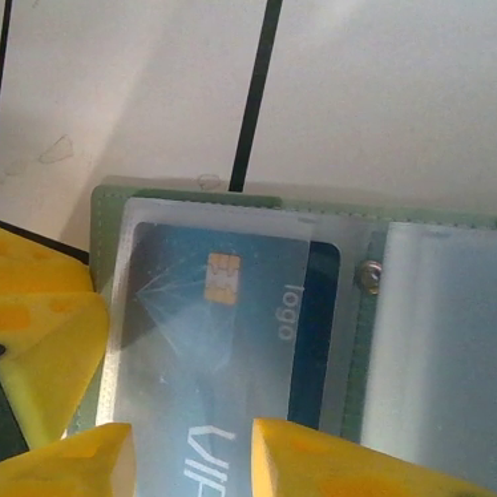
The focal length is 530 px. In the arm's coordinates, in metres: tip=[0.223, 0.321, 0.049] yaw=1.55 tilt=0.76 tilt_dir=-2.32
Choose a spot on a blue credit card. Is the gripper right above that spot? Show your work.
Blue credit card: pixel (225, 335)
Where the gripper would land: (258, 413)
Offset right in the picture ~ -0.007 m
Offset up in the picture ~ 0.017 m
Picture right, in the arm's axes = (cos(yaw), sin(yaw)) = (cos(1.55), sin(1.55)) = (0.021, 1.000)
Picture up, in the arm's axes = (-sin(yaw), cos(yaw)) = (-1.000, 0.021)
Move = offset right * picture right + offset up * picture up = -0.007 * (0.021, 1.000) + 0.017 * (-1.000, 0.021) = (-0.017, -0.007) m
Target = tip + move = (0.223, 0.321) + (-0.017, -0.007) = (0.206, 0.314) m
Distance to move = sqrt((-0.017)**2 + (-0.007)**2) = 0.018 m
Lined up (within 0.02 m)? 0.018 < 0.02, so yes
